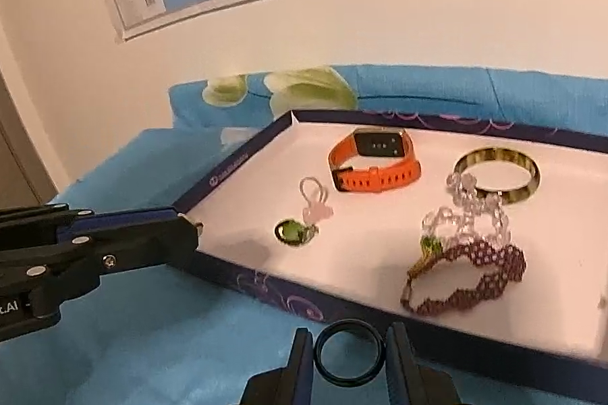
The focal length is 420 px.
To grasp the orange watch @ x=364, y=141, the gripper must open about 0.066 metres.
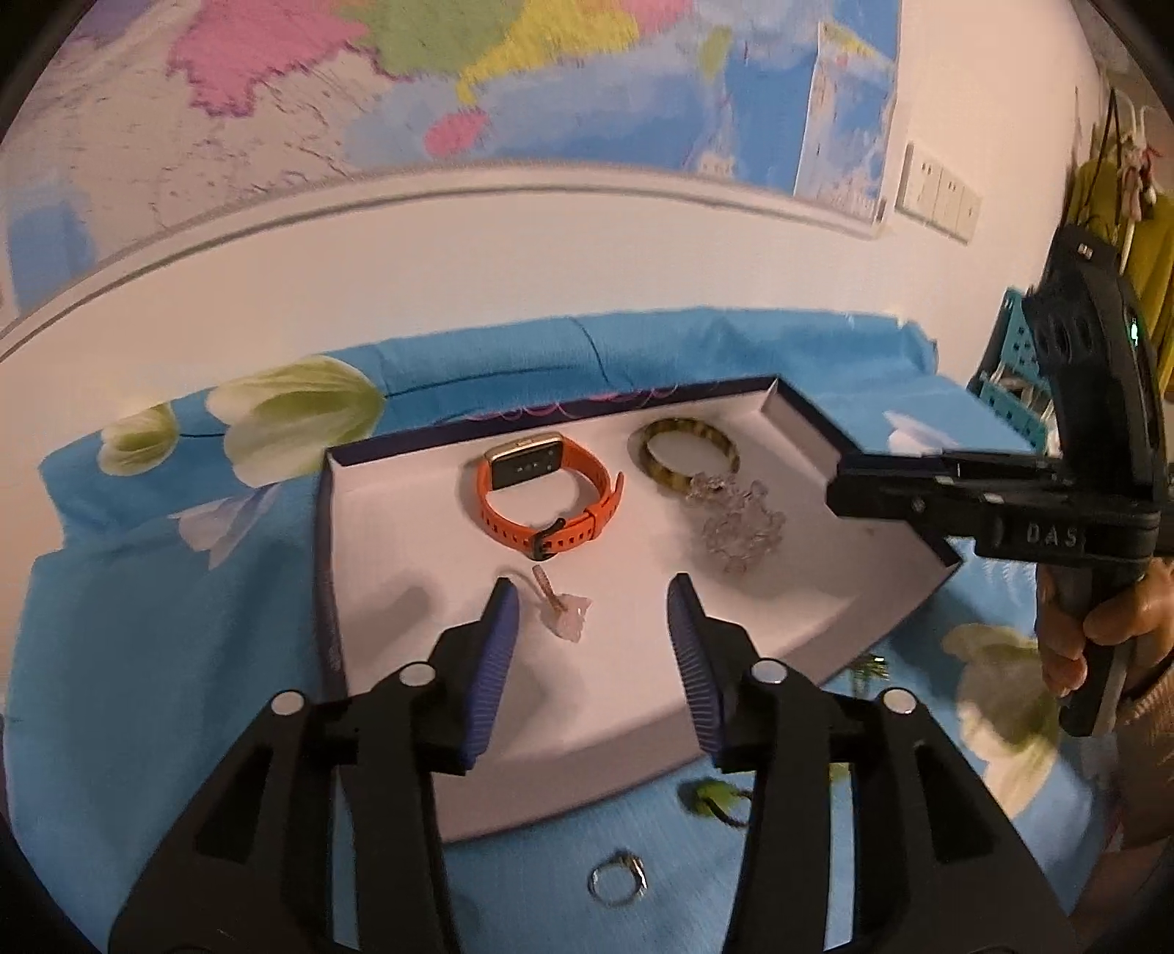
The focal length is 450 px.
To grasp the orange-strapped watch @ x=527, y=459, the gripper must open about 0.067 metres.
